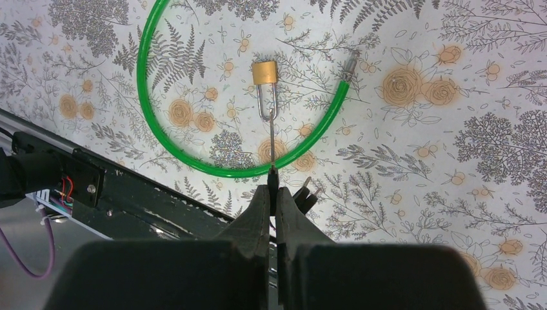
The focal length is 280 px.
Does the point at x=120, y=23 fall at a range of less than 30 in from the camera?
yes

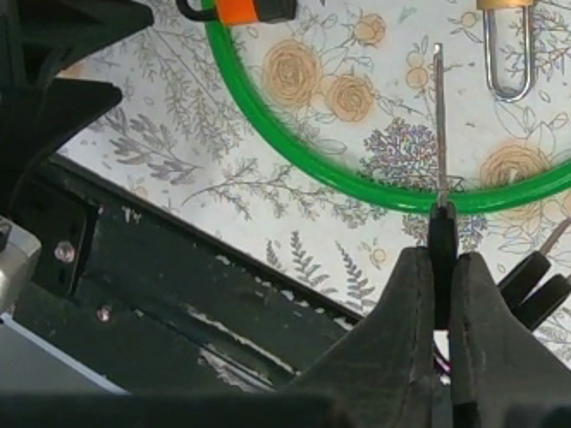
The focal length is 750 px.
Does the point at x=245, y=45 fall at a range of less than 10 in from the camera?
no

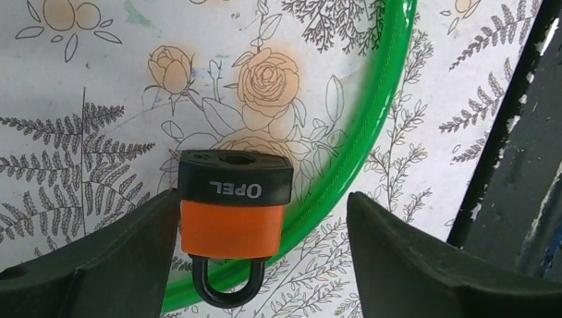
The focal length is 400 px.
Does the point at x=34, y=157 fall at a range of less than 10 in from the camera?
yes

